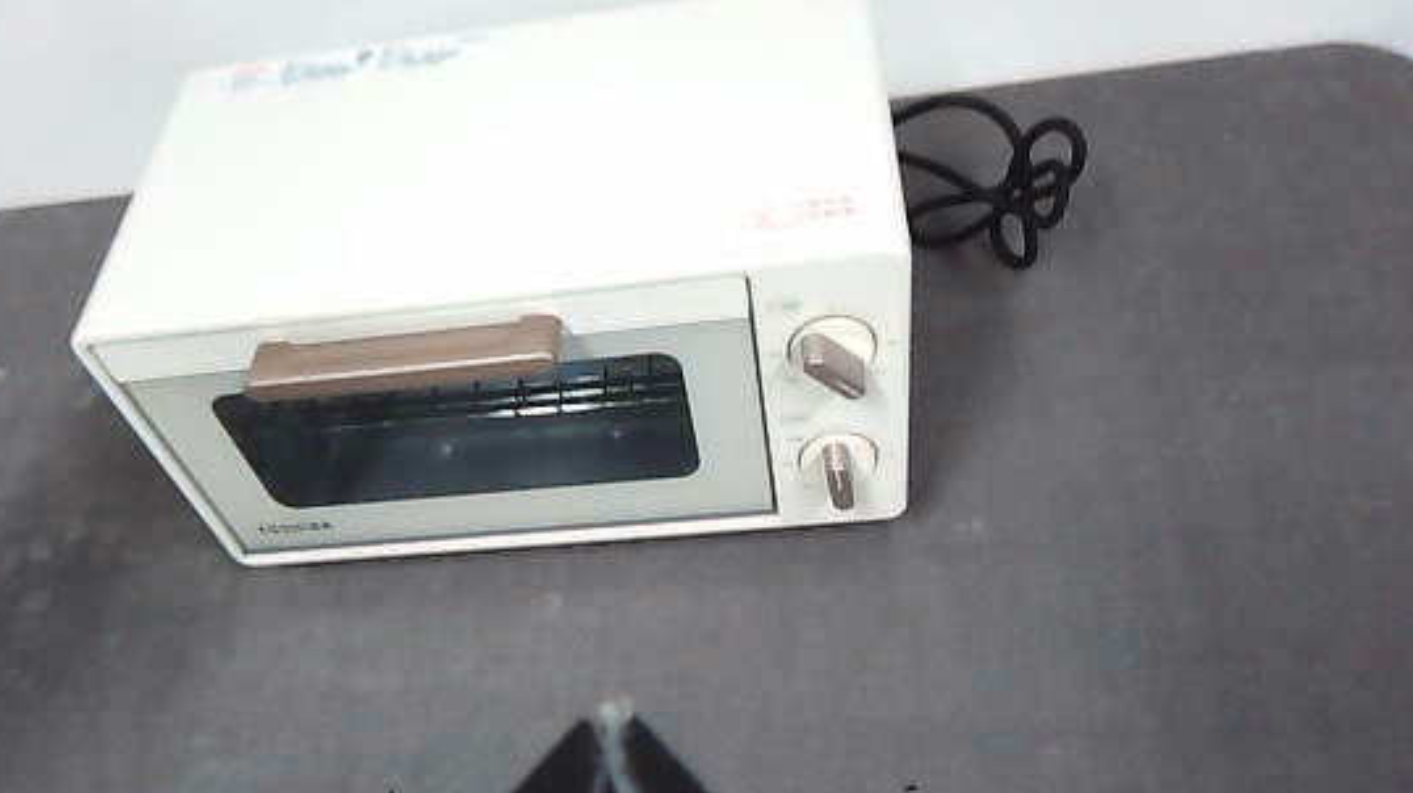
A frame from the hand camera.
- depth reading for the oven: 52.0 centimeters
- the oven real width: 34.9 centimeters
